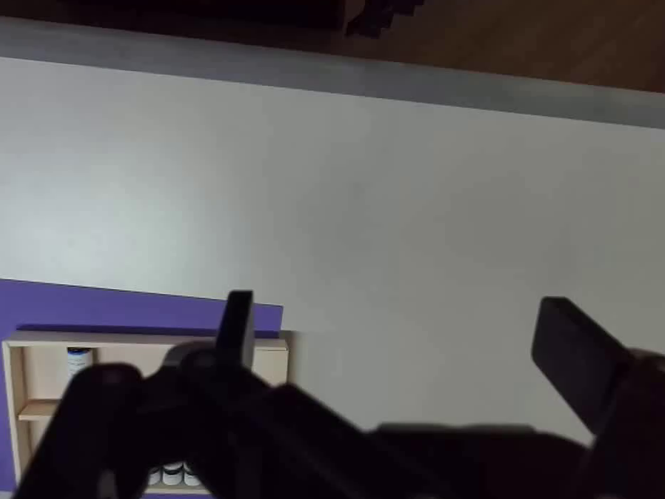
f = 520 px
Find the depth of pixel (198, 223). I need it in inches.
approx. 20.6 in
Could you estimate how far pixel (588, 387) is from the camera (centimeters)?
approx. 13.6 cm
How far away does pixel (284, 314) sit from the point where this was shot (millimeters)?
approx. 566 mm
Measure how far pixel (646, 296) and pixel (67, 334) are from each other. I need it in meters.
approx. 0.643 m
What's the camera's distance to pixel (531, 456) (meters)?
approx. 0.092 m
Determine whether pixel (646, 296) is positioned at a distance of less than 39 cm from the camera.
no
